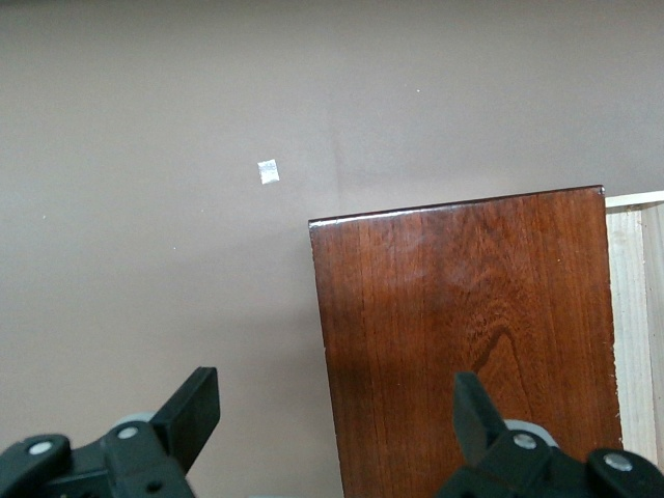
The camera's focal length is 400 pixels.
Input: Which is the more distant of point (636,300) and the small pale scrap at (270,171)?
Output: I think the small pale scrap at (270,171).
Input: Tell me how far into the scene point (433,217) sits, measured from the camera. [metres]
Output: Depth: 0.344 metres.
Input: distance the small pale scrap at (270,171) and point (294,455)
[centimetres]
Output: It's about 40.5 centimetres.
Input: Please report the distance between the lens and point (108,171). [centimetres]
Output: About 54.9 centimetres from the camera.
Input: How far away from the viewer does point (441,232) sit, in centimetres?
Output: It's about 34.5 centimetres away.
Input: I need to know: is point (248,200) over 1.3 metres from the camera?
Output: nope
